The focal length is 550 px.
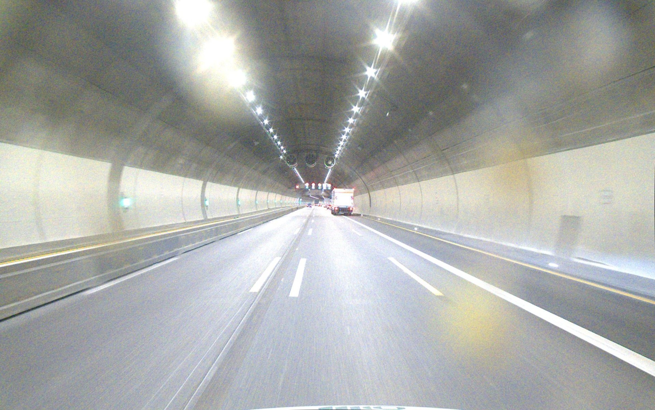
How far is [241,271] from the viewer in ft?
39.9

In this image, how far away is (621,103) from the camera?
12.4 m

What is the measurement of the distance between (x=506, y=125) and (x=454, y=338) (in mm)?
14063

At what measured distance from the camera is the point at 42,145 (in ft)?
60.1

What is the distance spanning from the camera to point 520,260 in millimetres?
15589

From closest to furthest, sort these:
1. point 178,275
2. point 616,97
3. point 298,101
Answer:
point 178,275 → point 616,97 → point 298,101

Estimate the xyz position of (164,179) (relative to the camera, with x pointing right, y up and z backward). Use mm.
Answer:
(-10227, 1269, -33468)

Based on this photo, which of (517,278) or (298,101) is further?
(298,101)

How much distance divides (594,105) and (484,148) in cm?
907

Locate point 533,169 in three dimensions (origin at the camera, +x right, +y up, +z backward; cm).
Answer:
(678, 102, -1859)

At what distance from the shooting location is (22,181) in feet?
57.7

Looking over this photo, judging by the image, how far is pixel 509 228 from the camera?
68.6 ft

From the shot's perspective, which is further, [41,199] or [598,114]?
[41,199]

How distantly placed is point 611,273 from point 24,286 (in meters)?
11.5

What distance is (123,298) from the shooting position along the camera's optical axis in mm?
8793

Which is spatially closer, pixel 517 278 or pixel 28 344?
pixel 28 344

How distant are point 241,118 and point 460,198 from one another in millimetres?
16945

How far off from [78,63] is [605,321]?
16.2 m

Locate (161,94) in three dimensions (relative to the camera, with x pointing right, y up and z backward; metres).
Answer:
(-7.55, 4.50, -24.25)

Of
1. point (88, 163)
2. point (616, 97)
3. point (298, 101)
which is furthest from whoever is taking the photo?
point (298, 101)

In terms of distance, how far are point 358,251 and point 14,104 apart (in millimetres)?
10992

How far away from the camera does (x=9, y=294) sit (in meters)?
7.19

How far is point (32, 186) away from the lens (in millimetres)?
18227
